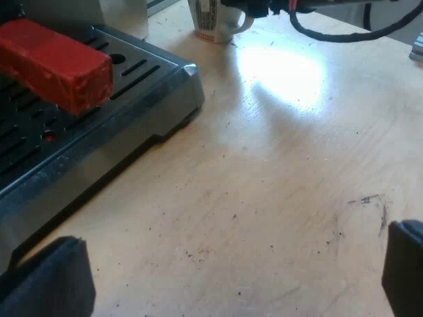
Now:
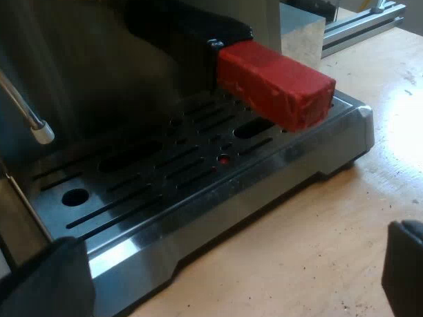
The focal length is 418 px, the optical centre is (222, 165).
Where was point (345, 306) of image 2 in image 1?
[189, 255]
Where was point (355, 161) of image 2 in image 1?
[190, 119]
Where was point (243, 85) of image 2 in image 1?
[18, 68]
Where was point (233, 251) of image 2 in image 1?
[77, 227]
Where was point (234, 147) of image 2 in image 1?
[60, 122]
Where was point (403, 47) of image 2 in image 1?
hidden
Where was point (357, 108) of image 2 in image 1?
[183, 67]
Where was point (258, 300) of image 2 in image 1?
[106, 269]
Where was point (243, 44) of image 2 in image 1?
[13, 24]
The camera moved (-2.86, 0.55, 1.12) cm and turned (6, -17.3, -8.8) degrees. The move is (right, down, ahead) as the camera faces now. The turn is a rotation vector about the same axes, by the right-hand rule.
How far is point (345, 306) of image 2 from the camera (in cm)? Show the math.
Match in image 1: (189, 255)
Lens distortion: small
Without the rotation = (189, 255) rotated by (-6, 17.3, 8.8) degrees = (300, 308)
Disparity in x = 300 - 345 = -45 px
Pixels from centre = 300 - 222 = 78 px
Depth = (focal length × move right - pixels from centre × move ahead) / disparity = (418 × (-2.86) - 78 × 1.12) / (-45) = (-1195.48 - 87.36) / (-45) = -1282.84 / (-45) = 28.5 cm
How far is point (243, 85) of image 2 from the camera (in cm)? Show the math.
Match in image 1: (18, 68)
Lens distortion: small
Without the rotation = (18, 68) rotated by (-6, 17.3, 8.8) degrees = (172, 102)
Disparity in x = 172 - 243 = -71 px
Pixels from centre = 172 - 222 = -50 px
Depth = (focal length × move right - pixels from centre × move ahead) / disparity = (418 × (-2.86) - (-50) × 1.12) / (-71) = (-1195.48 - (-56)) / (-71) = -1139.48 / (-71) = 16.0 cm
